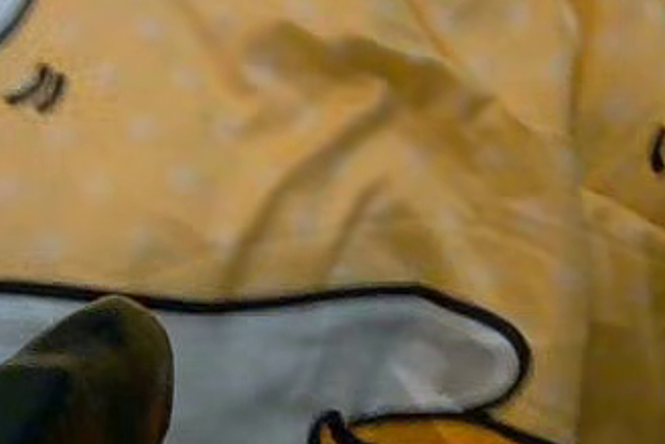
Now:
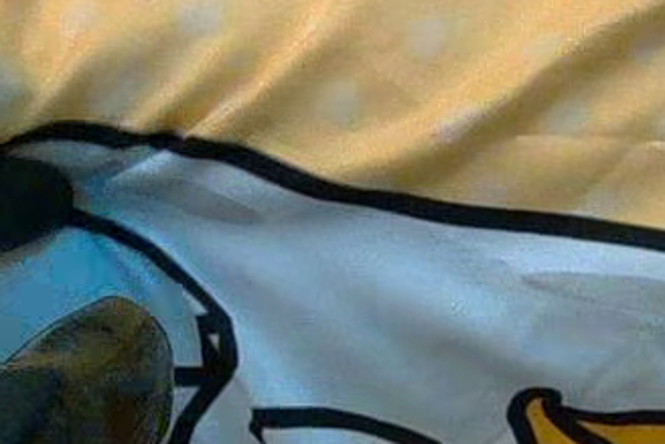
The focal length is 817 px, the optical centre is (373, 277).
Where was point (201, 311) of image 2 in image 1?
hidden
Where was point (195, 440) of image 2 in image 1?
out of view
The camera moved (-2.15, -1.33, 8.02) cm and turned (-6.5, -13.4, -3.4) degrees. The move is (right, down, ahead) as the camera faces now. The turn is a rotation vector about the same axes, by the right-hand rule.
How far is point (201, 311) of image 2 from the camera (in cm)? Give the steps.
In image 1: hidden, so can't triangulate
Depth by eye ≈ 22.5 cm
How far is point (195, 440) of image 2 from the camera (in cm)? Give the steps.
In image 1: out of view, so can't triangulate
Depth by eye ≈ 23.8 cm
